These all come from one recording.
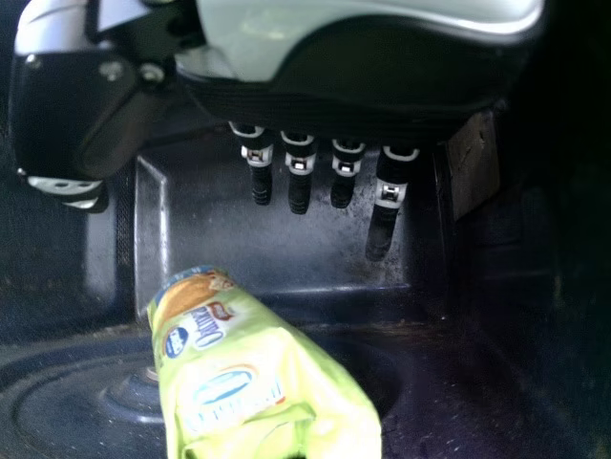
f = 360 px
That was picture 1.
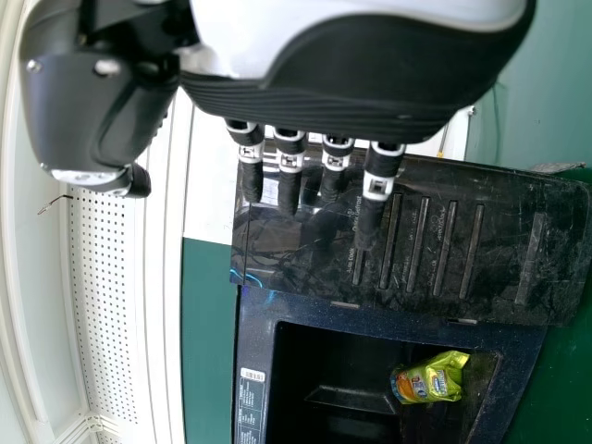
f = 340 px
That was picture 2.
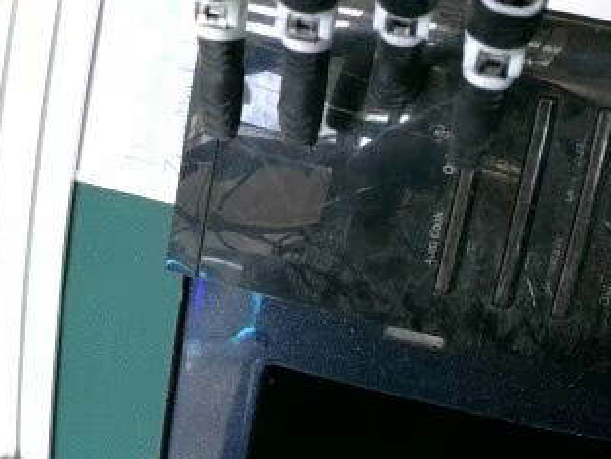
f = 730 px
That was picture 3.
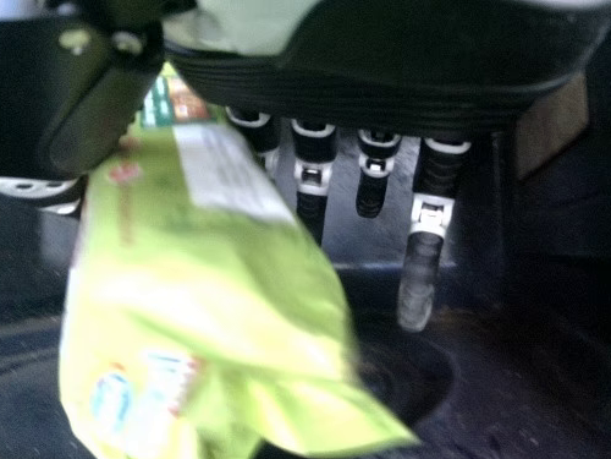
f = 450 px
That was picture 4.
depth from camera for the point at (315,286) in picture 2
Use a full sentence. From where the picture was taken, the point at (315,286) in picture 2 is about 23.6 cm away.
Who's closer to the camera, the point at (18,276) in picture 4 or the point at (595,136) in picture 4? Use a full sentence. Of the two, the point at (18,276) in picture 4 and the point at (595,136) in picture 4, the one nearest the camera is the point at (595,136) in picture 4.
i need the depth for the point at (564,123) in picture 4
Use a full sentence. The point at (564,123) in picture 4 has a depth from the camera of 13.2 cm.
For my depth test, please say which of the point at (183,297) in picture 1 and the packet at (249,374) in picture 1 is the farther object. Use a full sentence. In terms of distance to the camera, between the point at (183,297) in picture 1 and the packet at (249,374) in picture 1 the larger belongs to the point at (183,297) in picture 1.
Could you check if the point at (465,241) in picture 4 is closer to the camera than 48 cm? Yes
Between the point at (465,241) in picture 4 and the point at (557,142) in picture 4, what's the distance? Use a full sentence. Taking depth into account, the point at (465,241) in picture 4 and the point at (557,142) in picture 4 are 16.1 cm apart.
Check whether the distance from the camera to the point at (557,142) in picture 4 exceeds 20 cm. No
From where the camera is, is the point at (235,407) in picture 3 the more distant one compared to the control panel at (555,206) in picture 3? Yes
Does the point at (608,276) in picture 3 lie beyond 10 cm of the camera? Yes
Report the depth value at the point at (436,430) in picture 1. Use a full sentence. The point at (436,430) in picture 1 is at a depth of 10.0 cm.
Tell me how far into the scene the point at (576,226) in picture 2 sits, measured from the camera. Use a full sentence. The camera sees the point at (576,226) in picture 2 at a depth of 20.8 cm.
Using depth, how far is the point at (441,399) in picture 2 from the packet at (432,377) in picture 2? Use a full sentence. From the point at (441,399) in picture 2 to the packet at (432,377) in picture 2 it is 3.2 cm.
